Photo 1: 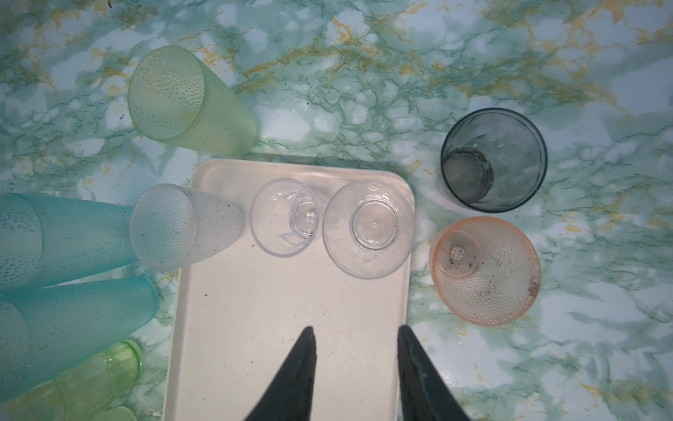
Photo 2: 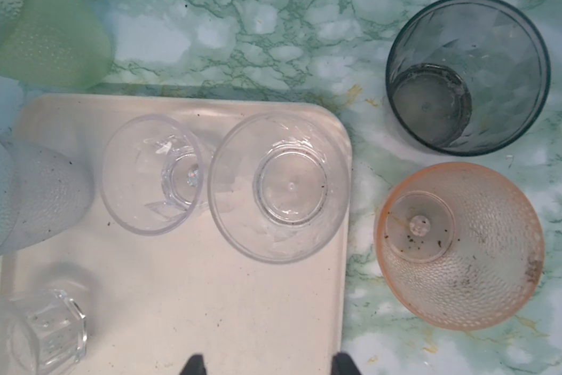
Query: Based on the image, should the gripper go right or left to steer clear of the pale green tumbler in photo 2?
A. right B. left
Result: A.
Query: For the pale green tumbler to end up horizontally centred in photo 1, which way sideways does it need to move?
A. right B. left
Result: A.
